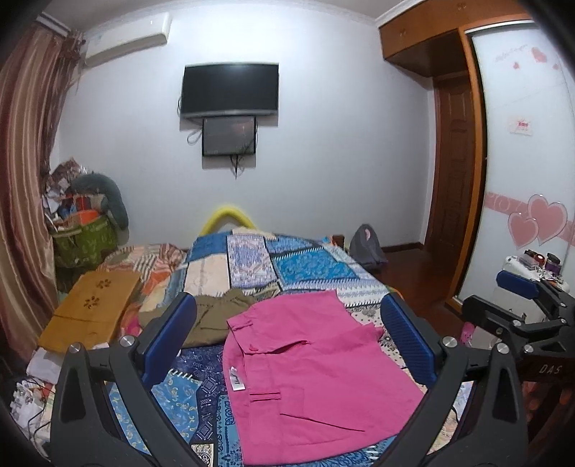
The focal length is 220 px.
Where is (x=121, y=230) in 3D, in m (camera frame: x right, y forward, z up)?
(-1.420, 1.491, 0.009)

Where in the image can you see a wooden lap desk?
(93, 308)

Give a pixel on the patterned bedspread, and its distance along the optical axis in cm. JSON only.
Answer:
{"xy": [308, 266], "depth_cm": 78.7}

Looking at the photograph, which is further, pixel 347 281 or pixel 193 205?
pixel 193 205

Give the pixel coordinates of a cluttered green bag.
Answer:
(83,240)

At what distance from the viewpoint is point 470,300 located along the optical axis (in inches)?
4.36

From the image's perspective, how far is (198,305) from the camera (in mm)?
573

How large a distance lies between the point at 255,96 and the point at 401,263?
1.977 meters

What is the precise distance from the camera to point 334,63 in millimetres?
1484

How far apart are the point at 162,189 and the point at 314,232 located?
1.328 meters

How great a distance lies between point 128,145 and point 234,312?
5.347ft

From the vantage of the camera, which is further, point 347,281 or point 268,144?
point 268,144

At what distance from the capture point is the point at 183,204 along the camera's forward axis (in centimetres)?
158.7

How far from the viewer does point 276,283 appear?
2.256 ft

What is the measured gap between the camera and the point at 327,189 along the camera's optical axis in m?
1.838

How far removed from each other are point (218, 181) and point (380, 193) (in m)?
1.469

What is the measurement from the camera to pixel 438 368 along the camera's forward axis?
5.8 centimetres

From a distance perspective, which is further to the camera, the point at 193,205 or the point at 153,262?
the point at 193,205

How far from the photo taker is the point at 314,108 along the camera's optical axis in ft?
5.213

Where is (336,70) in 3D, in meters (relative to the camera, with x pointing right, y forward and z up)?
(0.412, 1.510, 1.391)
